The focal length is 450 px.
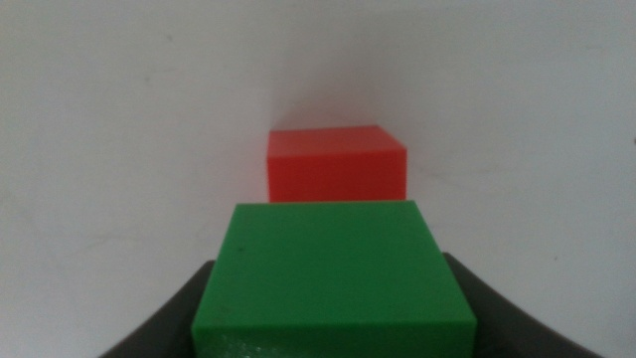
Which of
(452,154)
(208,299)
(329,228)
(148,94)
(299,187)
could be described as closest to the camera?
(208,299)

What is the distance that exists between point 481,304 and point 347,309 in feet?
0.093

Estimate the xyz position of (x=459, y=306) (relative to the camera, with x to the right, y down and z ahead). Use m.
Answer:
(0.028, 0.026, 0.090)

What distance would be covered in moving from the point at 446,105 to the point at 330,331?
0.154 metres

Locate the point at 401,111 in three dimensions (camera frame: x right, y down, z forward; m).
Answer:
(0.038, -0.031, 0.206)

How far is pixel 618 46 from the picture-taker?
20.8 cm

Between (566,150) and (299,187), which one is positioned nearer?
(299,187)

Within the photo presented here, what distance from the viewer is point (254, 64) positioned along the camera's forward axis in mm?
193

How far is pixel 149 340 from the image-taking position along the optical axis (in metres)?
0.080

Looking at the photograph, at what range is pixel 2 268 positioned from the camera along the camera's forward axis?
8.05 inches

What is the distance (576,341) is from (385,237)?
19.8cm

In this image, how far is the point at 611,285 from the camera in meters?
0.235

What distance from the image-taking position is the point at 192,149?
20.0 cm

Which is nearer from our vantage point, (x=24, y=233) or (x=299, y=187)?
(x=299, y=187)

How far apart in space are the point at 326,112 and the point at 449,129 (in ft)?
0.191

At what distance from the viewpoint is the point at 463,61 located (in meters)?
0.203

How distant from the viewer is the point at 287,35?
19.2 centimetres

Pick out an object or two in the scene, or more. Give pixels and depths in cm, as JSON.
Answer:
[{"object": "red cube", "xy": [336, 163], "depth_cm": 16.3}, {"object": "green cube", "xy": [333, 278], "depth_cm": 9.0}]
